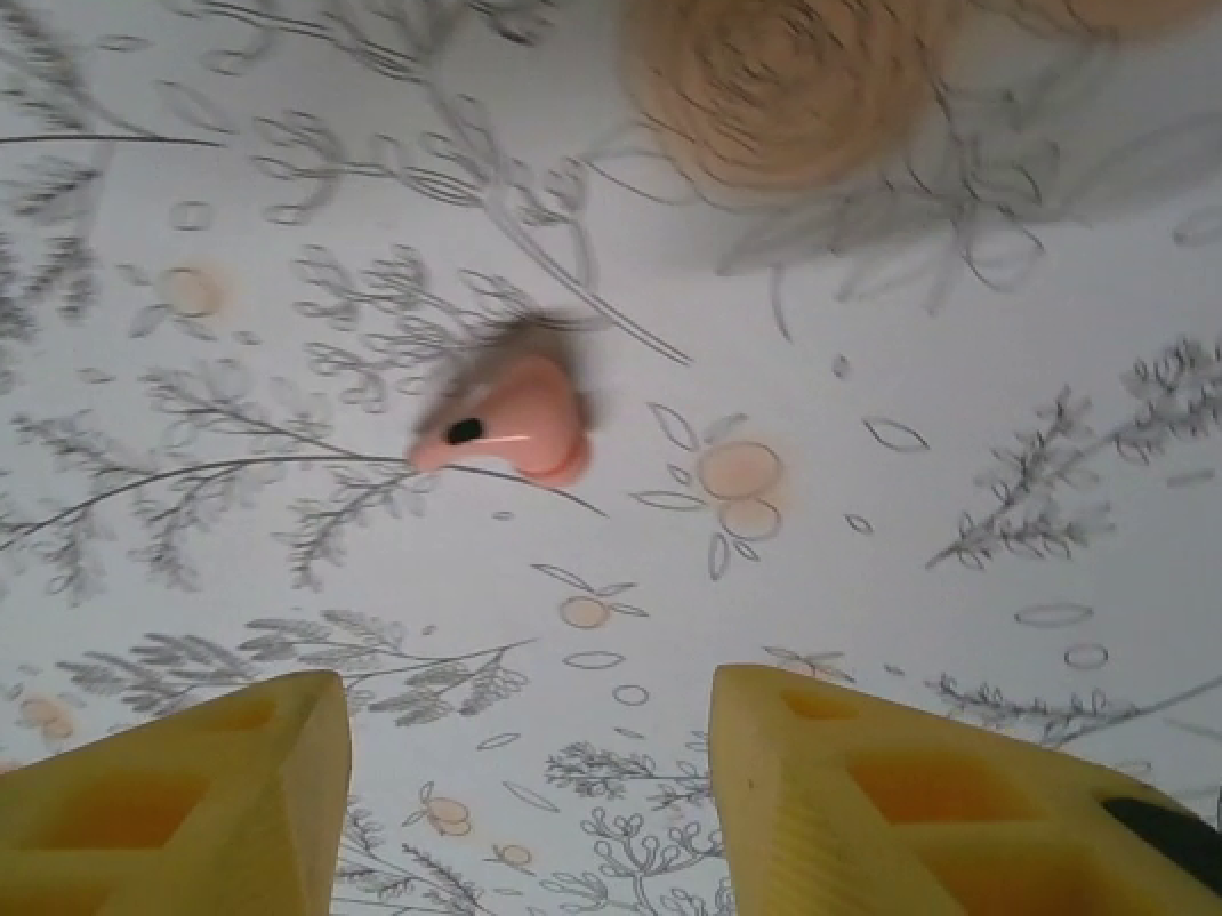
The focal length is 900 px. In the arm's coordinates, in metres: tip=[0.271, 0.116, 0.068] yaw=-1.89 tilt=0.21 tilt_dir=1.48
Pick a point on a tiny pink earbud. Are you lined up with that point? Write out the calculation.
Tiny pink earbud: pixel (524, 423)
Where the gripper would land: (591, 441)
Error right in the picture: about -0.010 m
Error up in the picture: about 0.007 m
Picture right, in the arm's axes = (cos(yaw), sin(yaw)) = (cos(-1.89), sin(-1.89)) = (-0.314, -0.949)
Picture up, in the arm's axes = (-sin(yaw), cos(yaw)) = (0.949, -0.314)
Move = error right * picture right + error up * picture up = -0.010 * (-0.314, -0.949) + 0.007 * (0.949, -0.314) = (0.010, 0.007) m
New position = tip + move = (0.271, 0.116) + (0.010, 0.007) = (0.281, 0.123) m
Length of the move = sqrt(0.010^2 + 0.007^2) = 0.012 m
Lined up (within 0.02 m)? 0.012 < 0.02, so yes
